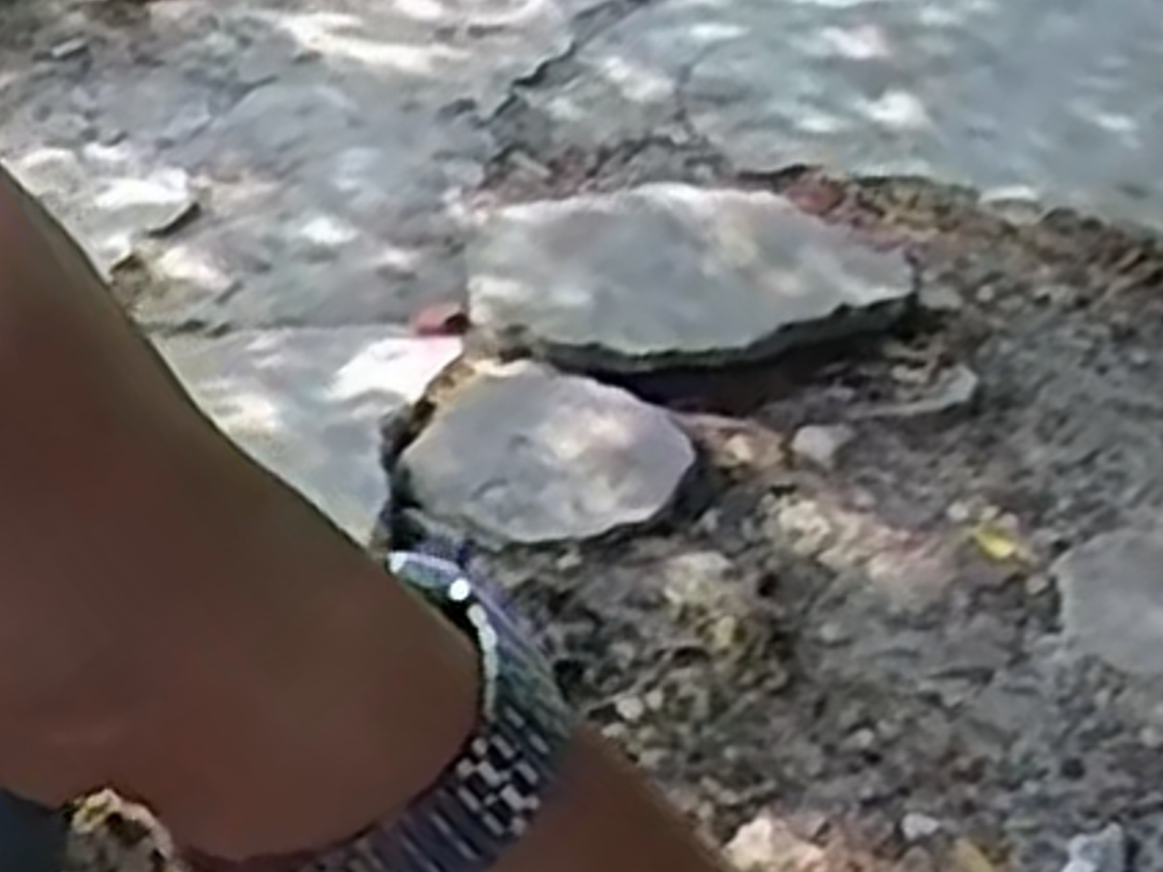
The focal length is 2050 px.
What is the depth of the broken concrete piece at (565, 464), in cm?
149.5
